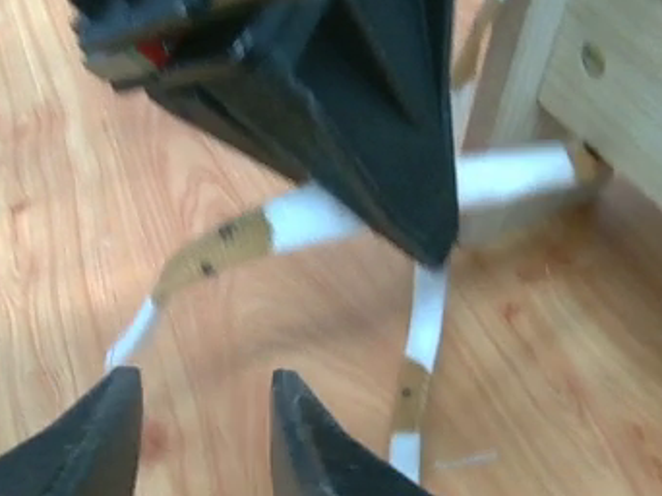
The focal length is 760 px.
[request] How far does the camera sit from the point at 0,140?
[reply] 13.6 in.
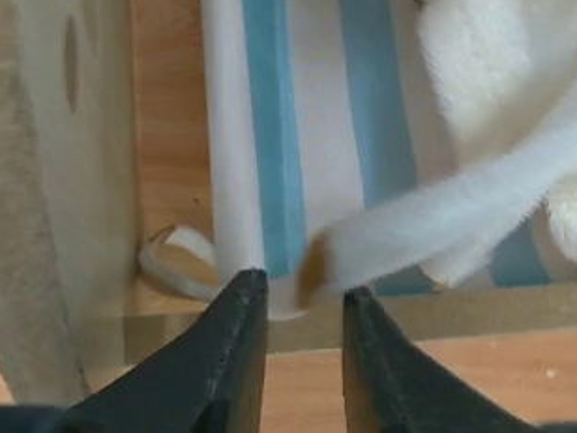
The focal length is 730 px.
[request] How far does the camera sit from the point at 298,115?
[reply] 9.2 in.
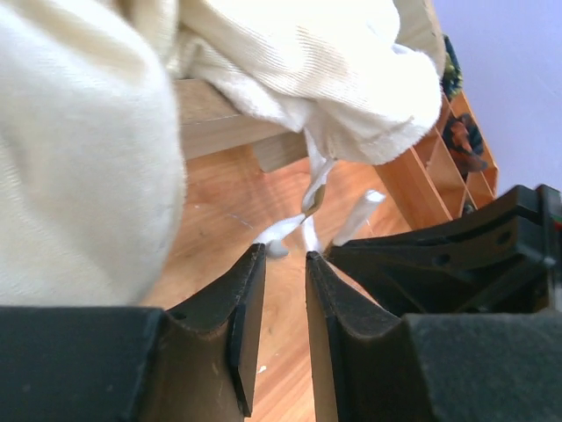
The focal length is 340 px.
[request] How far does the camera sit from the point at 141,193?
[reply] 3.1 in.
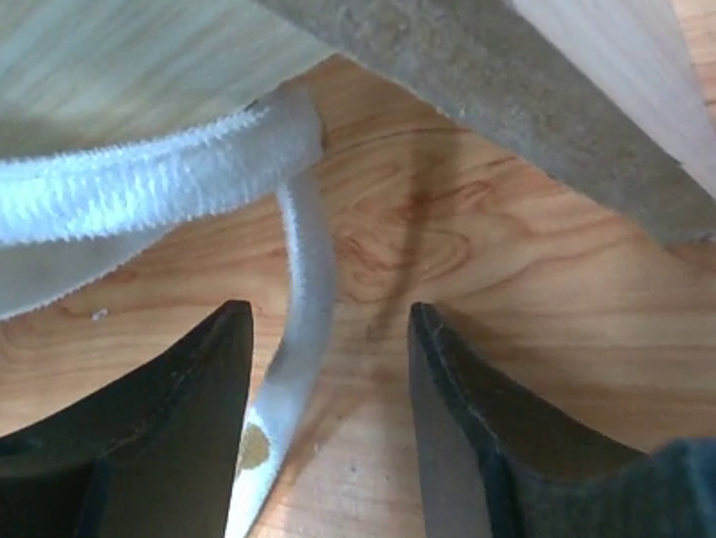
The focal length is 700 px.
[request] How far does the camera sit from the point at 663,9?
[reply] 4.6 in.
